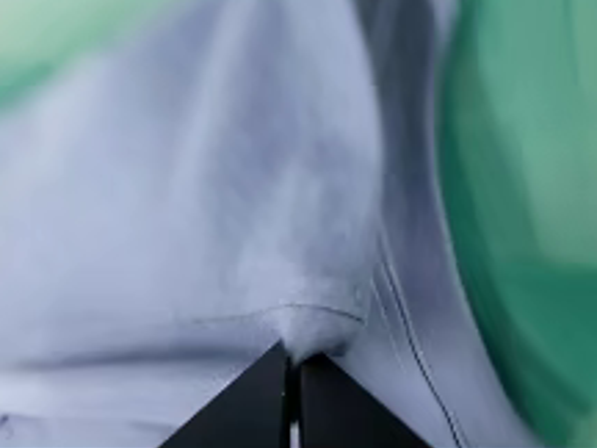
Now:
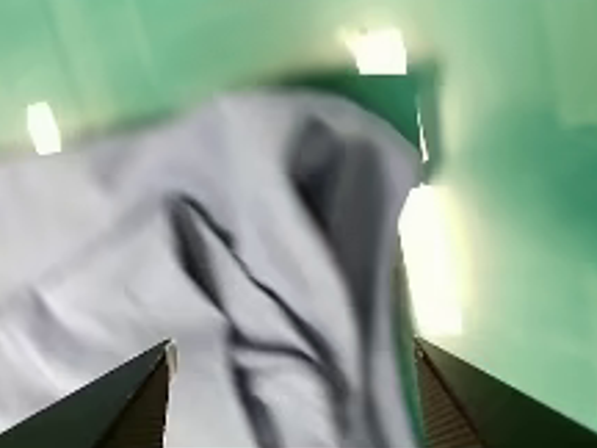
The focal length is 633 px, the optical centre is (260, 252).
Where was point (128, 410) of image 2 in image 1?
on the gripper
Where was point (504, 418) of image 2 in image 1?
on the gripper
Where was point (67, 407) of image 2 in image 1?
on the gripper
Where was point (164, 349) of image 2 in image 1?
on the gripper
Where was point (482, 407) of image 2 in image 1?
on the gripper
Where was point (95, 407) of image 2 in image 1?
on the gripper
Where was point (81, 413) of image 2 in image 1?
on the gripper
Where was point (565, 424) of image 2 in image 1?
on the gripper
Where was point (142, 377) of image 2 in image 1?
on the gripper
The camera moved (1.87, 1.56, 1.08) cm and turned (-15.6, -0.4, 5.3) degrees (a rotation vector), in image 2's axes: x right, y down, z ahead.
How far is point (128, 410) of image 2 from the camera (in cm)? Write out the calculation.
In image 1: it moves with the camera, so can't triangulate
Depth ≈ 15.8 cm
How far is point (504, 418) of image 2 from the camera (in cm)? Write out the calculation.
In image 1: it moves with the camera, so can't triangulate
Depth ≈ 13.8 cm
